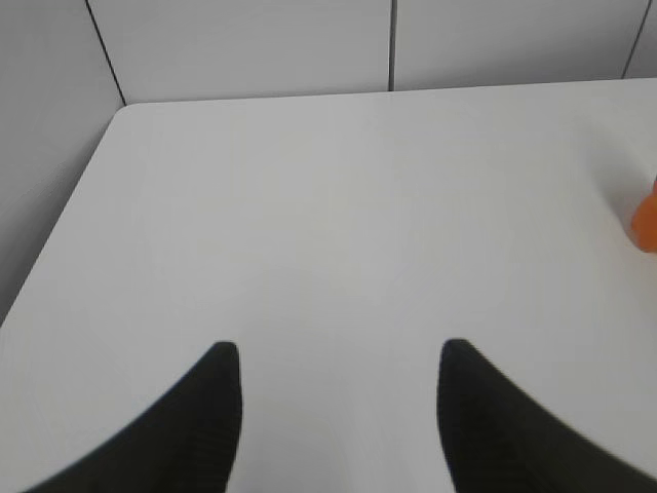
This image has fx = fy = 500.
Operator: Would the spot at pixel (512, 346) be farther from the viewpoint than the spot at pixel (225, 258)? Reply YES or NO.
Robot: NO
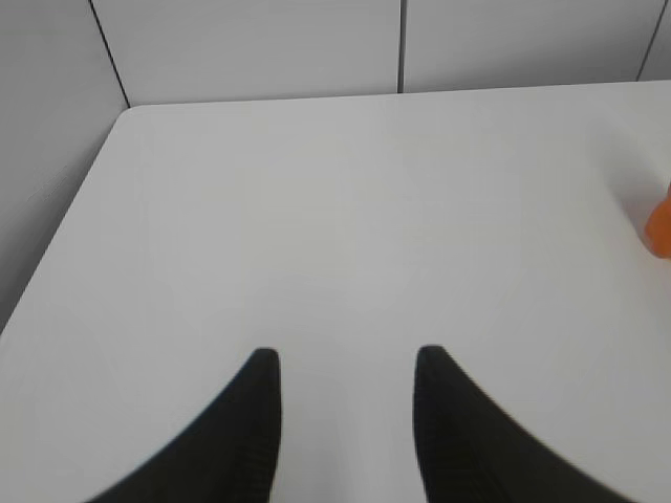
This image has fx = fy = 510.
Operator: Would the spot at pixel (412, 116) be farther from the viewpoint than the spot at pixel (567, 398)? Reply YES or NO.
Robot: YES
